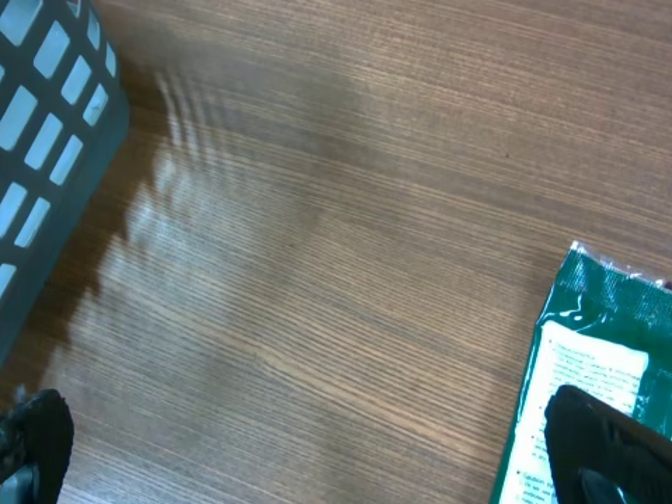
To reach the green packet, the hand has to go right.
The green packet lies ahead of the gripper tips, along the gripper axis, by 12.1 centimeters.
